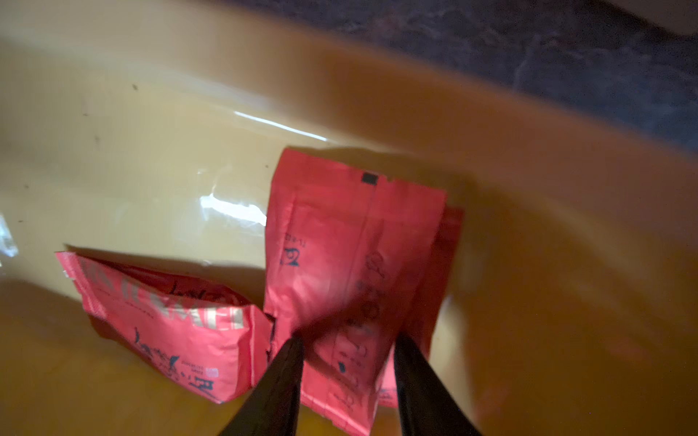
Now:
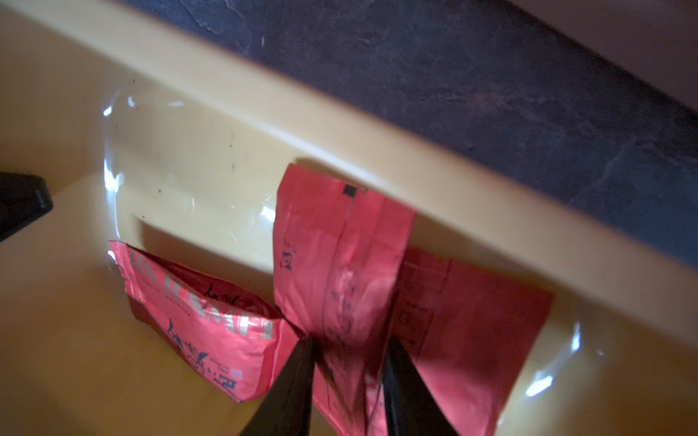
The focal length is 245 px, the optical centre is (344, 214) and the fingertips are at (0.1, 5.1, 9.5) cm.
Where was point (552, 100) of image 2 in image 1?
[452, 10]
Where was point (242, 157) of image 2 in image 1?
[103, 125]
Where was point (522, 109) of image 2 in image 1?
[425, 27]
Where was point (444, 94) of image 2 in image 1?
[344, 25]
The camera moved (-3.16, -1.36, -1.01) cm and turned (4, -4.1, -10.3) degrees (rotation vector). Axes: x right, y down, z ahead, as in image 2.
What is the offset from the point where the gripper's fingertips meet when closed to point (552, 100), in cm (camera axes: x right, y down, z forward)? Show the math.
Same point in image 1: (452, 10)
Lens distortion: small
Without the rotation = (452, 10) rotated by (-4, 4.1, 10.3) degrees = (501, 53)
Shift in x = 501 - 552 = -51 px
Pixels from centre = 501 - 344 = 157 px
Depth = (focal length * move right - pixels from centre * move ahead) / shift = (245 * (-3.16) - 157 * (-1.01)) / (-51) = (-774.2 - (-158.57)) / (-51) = -615.63 / (-51) = 12.1 cm
Right of the camera ≈ 10.3 cm
Down from the camera ≈ -5.3 cm
From the fingertips = (right, down, depth) - fingertips = (10.3, -5.3, 12.1) - (0.1, 5.1, 9.5) = (10.2, -10.4, 2.6) cm
Would closing now pinch that exact spot? no
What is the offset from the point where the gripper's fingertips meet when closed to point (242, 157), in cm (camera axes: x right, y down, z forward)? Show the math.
Same point in image 1: (103, 125)
Lens distortion: small
Without the rotation = (103, 125) rotated by (-4, 4.1, 10.3) degrees = (157, 112)
Shift in x = 157 - 242 = -85 px
Pixels from centre = 157 - 344 = -187 px
Depth = (focal length * move right - pixels from centre * move ahead) / shift = (245 * (-3.16) - (-187) * (-1.01)) / (-85) = (-774.2 - 188.87) / (-85) = -963.07 / (-85) = 11.3 cm
Right of the camera = (x - centre x) * depth / focal length = (242 - 344) * 11.3 / 245 = -4.7 cm
Down from the camera = (y - centre y) * depth / focal length = (157 - 214) * 11.3 / 245 = -2.6 cm
From the fingertips = (right, down, depth) - fingertips = (-4.7, -2.6, 11.3) - (0.1, 5.1, 9.5) = (-4.8, -7.7, 1.8) cm
Would closing now pinch that exact spot? no
